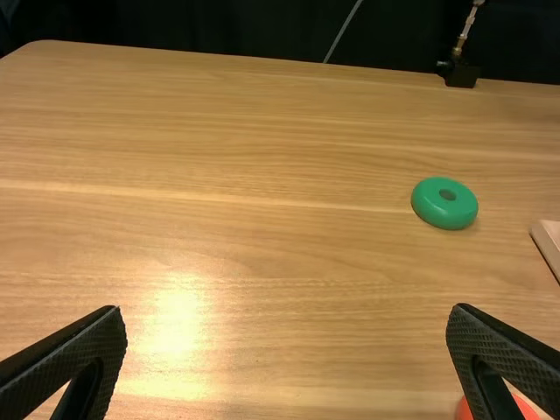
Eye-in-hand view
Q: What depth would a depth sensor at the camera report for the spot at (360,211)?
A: The spot at (360,211) sits 0.313 metres from the camera.
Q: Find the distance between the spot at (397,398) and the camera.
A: The distance from the camera to the spot at (397,398) is 0.197 metres.
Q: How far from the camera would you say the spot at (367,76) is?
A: The spot at (367,76) has a depth from the camera of 0.546 metres.
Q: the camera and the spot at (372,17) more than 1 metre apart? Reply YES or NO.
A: NO
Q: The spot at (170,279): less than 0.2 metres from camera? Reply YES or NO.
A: NO
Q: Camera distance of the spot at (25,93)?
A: From the lens, the spot at (25,93) is about 0.423 metres away.
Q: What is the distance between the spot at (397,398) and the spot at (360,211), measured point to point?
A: The direct distance between the spot at (397,398) and the spot at (360,211) works out to 0.159 metres.
